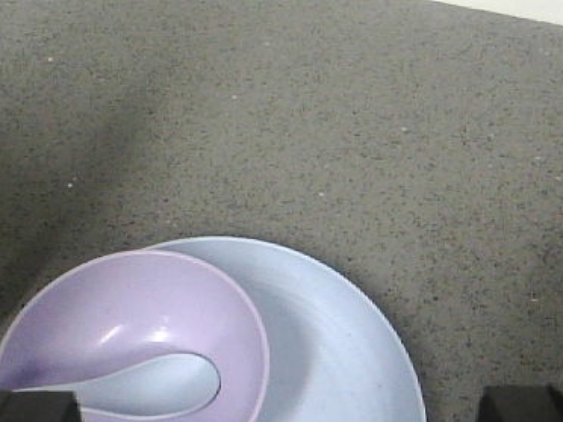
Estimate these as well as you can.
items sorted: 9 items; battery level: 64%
Does pixel 300,214 fall at a range of less than 30 in from the camera?
Yes

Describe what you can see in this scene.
A light purple bowl with a pale blue spoon in it rests on a pale blue plate or shallow dish. They are on a dark grey-brown speckled surface, with a lighter area in the top right corner. Dark gripper tips show at the bottom corners.

Depth reading at the purple bowl at 135,357, in inches? Reply in plain English.
From where the picture was taken, the purple bowl at 135,357 is about 15.9 in away.

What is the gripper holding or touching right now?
Nothing that can be seen.

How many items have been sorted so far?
9 items have been sorted so far.

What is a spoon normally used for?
A spoon is used for eating, stirring or serving food.

